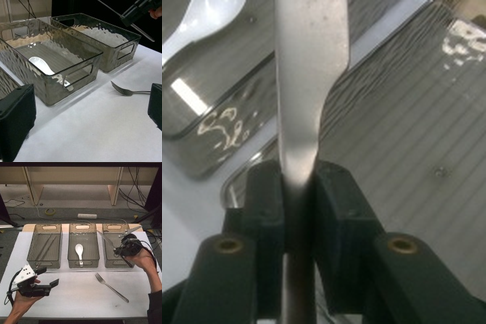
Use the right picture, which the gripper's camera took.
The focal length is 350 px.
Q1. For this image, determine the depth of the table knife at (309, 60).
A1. 0.095 m

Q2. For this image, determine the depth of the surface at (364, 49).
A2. 0.293 m

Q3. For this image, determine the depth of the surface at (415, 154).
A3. 0.268 m

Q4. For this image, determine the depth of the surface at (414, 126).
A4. 0.277 m

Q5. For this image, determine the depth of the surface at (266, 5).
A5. 0.296 m

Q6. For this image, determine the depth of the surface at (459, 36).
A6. 0.313 m

